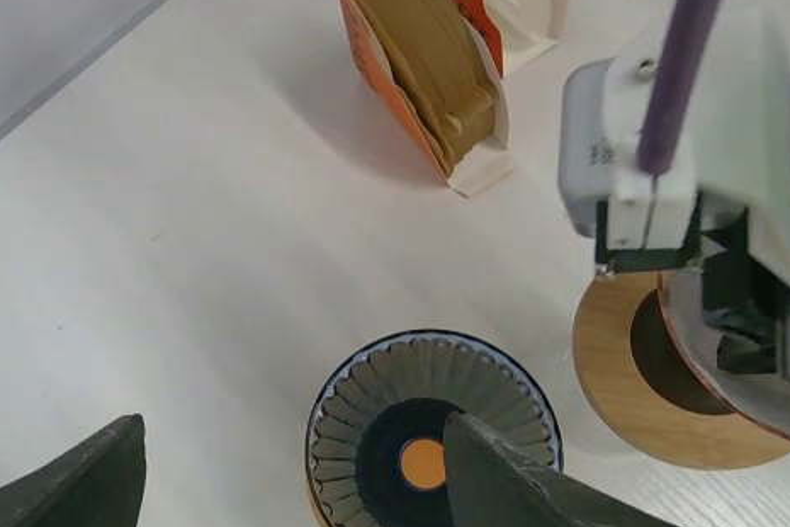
how far ahead of the gripper tips is the round wooden collar at 709,441 along its axis
I need it in inches. A rough figure will do. Write numbers in words. Three inches.
For alignment with the round wooden collar at 709,441, would you move the gripper left or right? Right.
